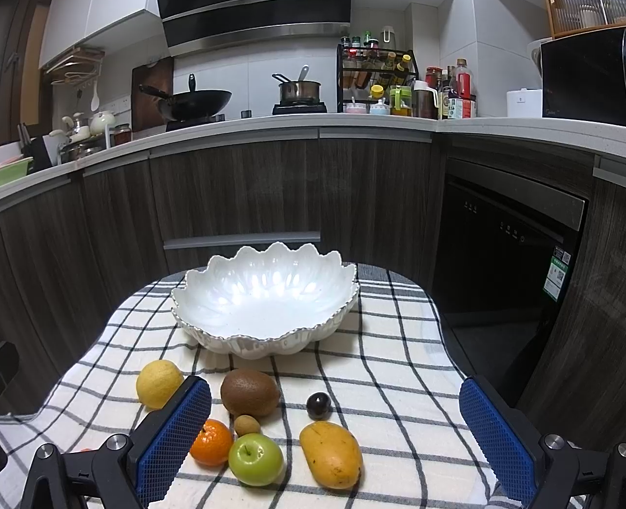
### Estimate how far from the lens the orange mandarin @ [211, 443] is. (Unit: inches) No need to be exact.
9 in

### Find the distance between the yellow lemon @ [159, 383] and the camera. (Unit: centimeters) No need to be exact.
28 cm

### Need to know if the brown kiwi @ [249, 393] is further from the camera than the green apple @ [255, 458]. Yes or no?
yes

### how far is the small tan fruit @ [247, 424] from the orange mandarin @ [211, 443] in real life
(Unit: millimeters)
44 mm

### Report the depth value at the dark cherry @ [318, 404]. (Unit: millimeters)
281 mm

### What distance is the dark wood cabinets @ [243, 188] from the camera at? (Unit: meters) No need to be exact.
0.96 m

